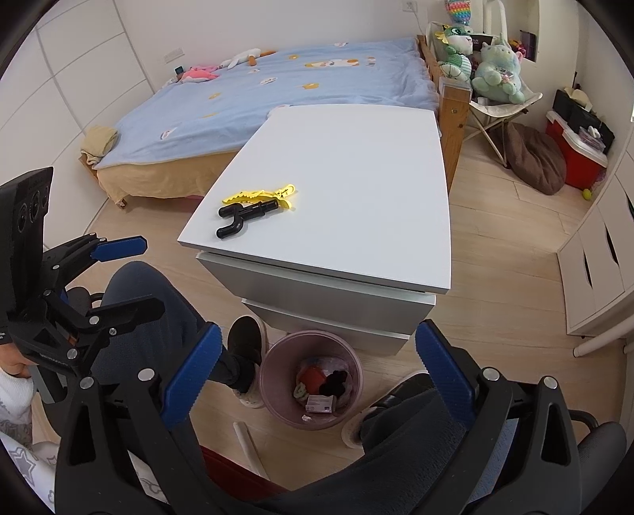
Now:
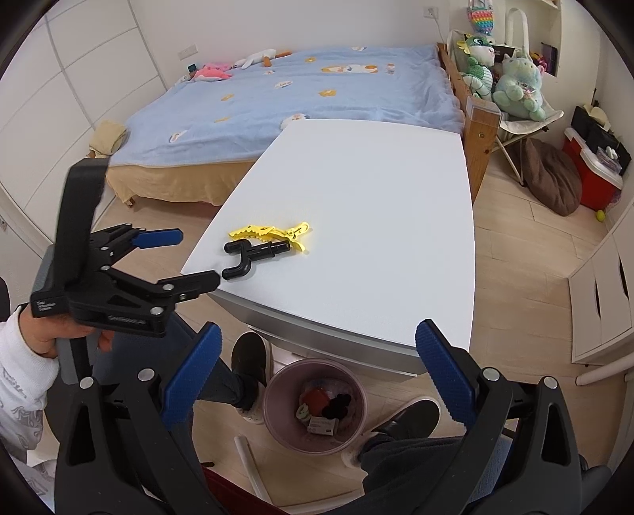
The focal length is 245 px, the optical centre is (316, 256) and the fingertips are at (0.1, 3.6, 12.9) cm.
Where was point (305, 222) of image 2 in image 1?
[291, 184]
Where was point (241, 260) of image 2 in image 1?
[234, 220]
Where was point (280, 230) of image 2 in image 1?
[268, 192]
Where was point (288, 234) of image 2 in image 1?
[276, 194]
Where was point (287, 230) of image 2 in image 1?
[275, 191]
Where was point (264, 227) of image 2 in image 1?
[255, 192]
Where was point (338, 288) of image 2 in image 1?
[324, 236]
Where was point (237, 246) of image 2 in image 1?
[230, 210]
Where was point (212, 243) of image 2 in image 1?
[207, 212]
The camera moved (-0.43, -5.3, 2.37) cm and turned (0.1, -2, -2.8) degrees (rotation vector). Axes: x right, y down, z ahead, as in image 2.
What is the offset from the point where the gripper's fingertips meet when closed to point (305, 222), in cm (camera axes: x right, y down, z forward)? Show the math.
Same point in image 1: (291, 184)
Lens distortion: small
With the camera's turn undone = (291, 184) rotated by (-0.1, 2, 2.8) degrees = (303, 184)
Disparity in y = 184 − 222 = -38 px
Pixels from centre = 184 − 256 = -72 px
Depth = (focal length × move down − pixels from centre × move ahead) ÷ disparity = (245 × (-5.3) − (-72) × 2.37) ÷ (-38) = (-1298.5 − (-170.64)) ÷ (-38) = -1127.86 ÷ (-38) = 29.7 cm
Right of the camera = (x − centre x) × depth ÷ focal length = (305 − 316) × 29.7 ÷ 245 = -1.3 cm
Down from the camera = (y − centre y) × depth ÷ focal length = (222 − 256) × 29.7 ÷ 245 = -4.1 cm
From the fingertips = (right, down, depth) − fingertips = (-1.3, -4.1, 29.7) − (0.1, 3.6, 12.9) = (-1.4, -7.7, 16.8) cm
If I closed now, would that point be between the fingertips? no
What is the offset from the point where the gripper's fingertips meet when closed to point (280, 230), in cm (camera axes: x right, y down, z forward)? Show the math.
Same point in image 1: (268, 192)
Lens distortion: too large to triangulate
Depth ≈ 27.9 cm
Right of the camera = (x − centre x) × depth ÷ focal length = (280 − 316) × 27.9 ÷ 245 = -4.1 cm
Down from the camera = (y − centre y) × depth ÷ focal length = (230 − 256) × 27.9 ÷ 245 = -3.0 cm
From the fingertips = (right, down, depth) − fingertips = (-4.1, -3.0, 27.9) − (0.1, 3.6, 12.9) = (-4.2, -6.6, 15.0) cm
If I closed now, would that point be between the fingertips? no
